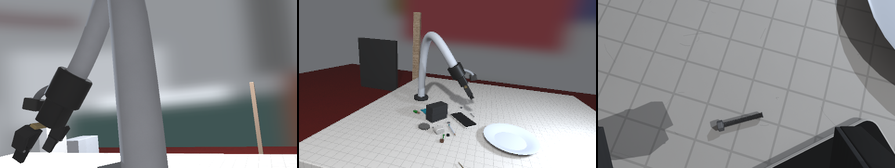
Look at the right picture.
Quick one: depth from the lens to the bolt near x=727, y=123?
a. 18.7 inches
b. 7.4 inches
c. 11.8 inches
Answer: b.
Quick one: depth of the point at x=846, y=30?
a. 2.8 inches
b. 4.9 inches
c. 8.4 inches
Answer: c.
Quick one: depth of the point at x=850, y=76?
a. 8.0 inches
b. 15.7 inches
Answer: a.
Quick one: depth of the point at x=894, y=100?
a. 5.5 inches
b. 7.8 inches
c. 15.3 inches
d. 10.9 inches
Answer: b.
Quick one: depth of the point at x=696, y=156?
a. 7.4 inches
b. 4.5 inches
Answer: a.
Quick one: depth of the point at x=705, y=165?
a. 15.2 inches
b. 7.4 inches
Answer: b.
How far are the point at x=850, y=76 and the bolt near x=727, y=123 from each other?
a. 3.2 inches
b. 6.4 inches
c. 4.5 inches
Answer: c.
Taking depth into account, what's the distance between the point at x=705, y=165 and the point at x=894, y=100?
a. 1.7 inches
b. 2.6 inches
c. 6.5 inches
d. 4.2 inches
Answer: c.
